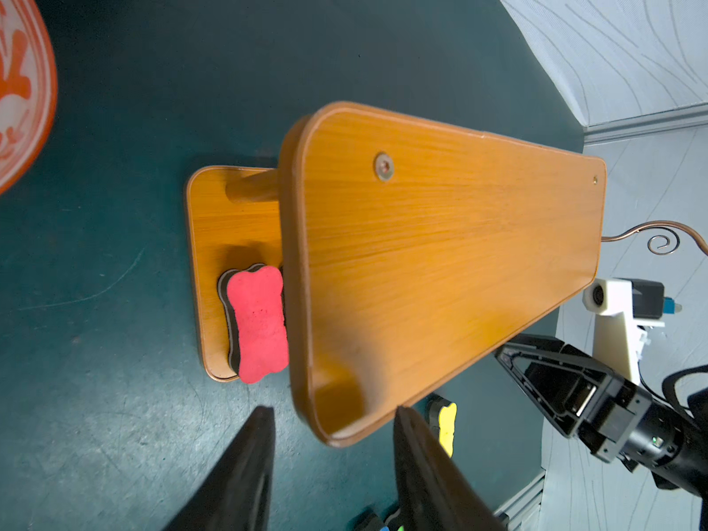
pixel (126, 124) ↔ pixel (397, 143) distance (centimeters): 16
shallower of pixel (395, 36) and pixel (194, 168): pixel (194, 168)
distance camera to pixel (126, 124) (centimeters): 16
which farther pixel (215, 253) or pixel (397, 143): pixel (215, 253)
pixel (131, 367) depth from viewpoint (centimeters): 17
